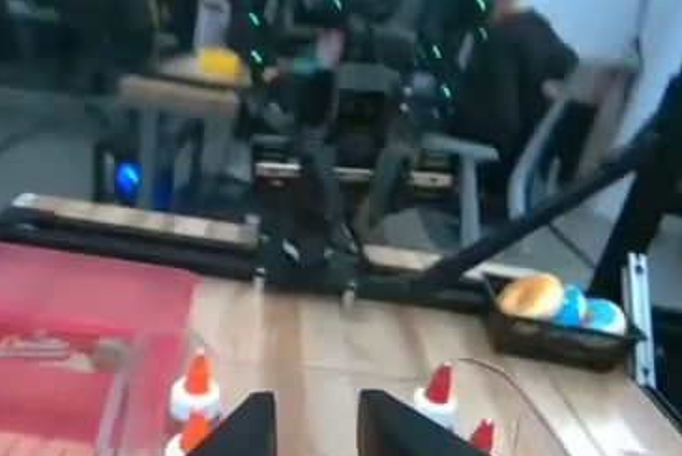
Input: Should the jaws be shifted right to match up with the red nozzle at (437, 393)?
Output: Yes.
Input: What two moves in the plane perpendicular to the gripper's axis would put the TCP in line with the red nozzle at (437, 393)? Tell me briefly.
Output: It's 9.3 centimeters right and 11.9 centimeters down.
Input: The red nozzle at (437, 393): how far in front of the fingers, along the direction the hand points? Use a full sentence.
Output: Counting only the direction the gripper points, the red nozzle at (437, 393) is ahead of the jaw tips by 23.8 centimeters.
